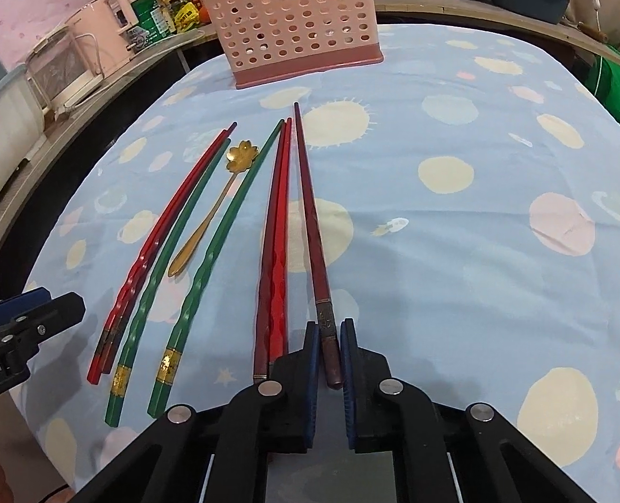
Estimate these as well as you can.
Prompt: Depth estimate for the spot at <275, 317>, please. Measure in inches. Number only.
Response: 5.3

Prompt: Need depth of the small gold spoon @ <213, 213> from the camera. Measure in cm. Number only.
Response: 19.4

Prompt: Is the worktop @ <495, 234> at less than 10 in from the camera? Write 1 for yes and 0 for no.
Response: 1

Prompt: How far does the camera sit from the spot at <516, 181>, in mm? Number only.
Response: 146

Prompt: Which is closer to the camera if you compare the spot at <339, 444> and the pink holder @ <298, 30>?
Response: spot at <339, 444>

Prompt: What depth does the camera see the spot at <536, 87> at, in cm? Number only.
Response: 20.7

